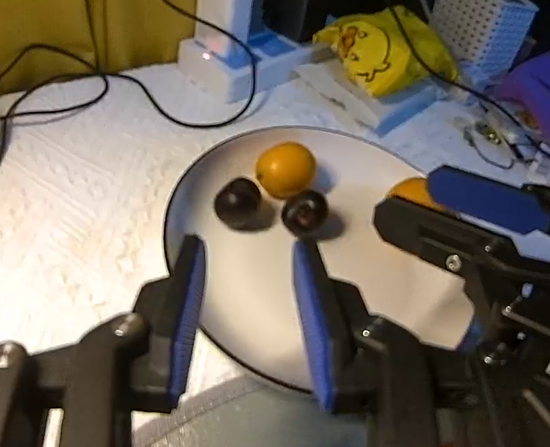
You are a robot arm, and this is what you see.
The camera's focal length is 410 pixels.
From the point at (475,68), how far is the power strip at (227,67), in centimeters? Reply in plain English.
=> Roughly 27.4 centimetres in a straight line.
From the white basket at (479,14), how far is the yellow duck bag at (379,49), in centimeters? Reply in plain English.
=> Roughly 16.3 centimetres in a straight line.
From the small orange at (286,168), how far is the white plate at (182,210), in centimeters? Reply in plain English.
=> Roughly 6.5 centimetres in a straight line.
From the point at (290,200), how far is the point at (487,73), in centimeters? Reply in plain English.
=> Roughly 34.0 centimetres in a straight line.
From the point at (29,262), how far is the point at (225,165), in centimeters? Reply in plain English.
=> Roughly 12.8 centimetres in a straight line.
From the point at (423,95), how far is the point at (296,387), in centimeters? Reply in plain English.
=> Roughly 29.7 centimetres in a straight line.
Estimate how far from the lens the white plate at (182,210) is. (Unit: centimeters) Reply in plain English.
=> Around 20.8 centimetres.
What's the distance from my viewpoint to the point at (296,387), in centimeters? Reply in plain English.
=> Depth: 15.4 centimetres.
